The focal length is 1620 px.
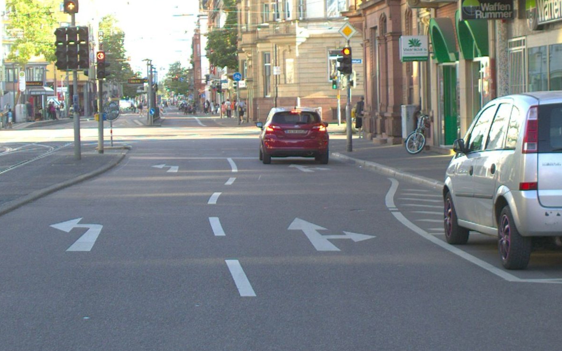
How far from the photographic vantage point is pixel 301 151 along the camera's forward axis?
4144cm

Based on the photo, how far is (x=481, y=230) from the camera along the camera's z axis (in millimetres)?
17294

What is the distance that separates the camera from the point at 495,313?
1188cm

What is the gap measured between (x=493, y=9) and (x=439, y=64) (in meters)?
13.2

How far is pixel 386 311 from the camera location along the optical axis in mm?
11917

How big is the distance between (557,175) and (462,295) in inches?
78.6

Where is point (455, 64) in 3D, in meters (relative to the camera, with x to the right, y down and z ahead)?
(4.75, -3.00, 44.07)

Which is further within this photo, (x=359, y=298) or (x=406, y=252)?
(x=406, y=252)

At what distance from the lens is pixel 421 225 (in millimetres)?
19964

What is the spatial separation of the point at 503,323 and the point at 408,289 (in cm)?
203

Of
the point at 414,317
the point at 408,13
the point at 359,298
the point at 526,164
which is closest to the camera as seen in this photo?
the point at 414,317

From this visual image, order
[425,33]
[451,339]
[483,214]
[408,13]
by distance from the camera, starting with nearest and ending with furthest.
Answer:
[451,339], [483,214], [425,33], [408,13]

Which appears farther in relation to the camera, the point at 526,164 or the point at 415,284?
the point at 526,164

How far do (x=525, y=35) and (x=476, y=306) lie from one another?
2250 centimetres

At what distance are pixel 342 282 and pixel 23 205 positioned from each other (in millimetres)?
9815

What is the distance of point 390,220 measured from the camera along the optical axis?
68.5ft

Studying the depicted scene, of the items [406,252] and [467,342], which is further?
[406,252]

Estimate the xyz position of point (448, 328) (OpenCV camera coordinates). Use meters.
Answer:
(1.14, 1.04, 11.12)

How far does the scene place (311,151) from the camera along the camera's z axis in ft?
136

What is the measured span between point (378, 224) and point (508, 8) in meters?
14.5

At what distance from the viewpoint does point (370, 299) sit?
1266 cm

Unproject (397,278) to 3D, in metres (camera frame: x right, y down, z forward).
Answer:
(1.02, 0.89, 14.16)

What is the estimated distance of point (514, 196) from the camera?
15.1 metres
